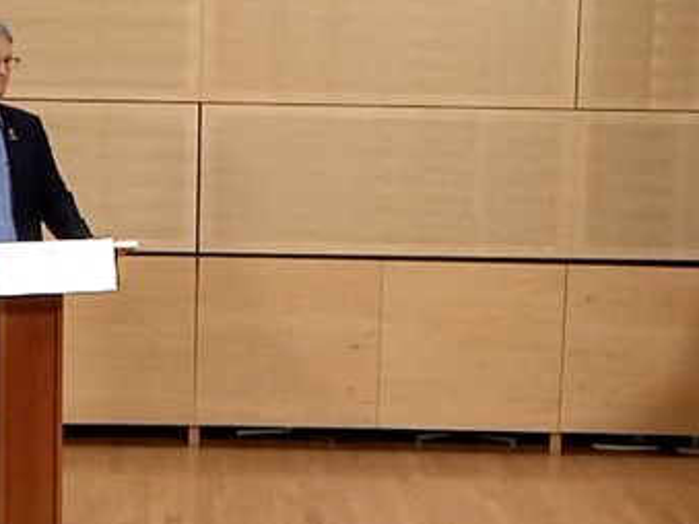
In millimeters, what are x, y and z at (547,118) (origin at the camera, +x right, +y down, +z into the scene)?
(770, -559, 6806)

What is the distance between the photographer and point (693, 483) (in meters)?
6.53

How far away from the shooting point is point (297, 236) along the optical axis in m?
6.78

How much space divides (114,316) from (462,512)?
1.68 m

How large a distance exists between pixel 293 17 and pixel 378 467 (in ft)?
5.81

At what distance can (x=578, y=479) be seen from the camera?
6.52 m

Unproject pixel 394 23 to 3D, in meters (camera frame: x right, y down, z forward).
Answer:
(0.17, -0.93, 6.73)

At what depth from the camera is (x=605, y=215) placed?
6864 millimetres

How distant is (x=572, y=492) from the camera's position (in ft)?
20.7

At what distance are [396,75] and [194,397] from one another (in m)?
1.50

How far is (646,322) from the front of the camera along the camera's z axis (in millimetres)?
6927

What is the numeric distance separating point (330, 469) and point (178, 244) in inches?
42.2

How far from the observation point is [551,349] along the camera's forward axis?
6.92 meters

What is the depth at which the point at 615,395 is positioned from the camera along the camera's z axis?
22.8 feet

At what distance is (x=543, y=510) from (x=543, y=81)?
1748mm

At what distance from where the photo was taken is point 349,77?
674 cm

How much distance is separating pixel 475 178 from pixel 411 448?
3.64 ft

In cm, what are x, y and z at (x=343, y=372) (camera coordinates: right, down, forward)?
(-3, 44, 687)
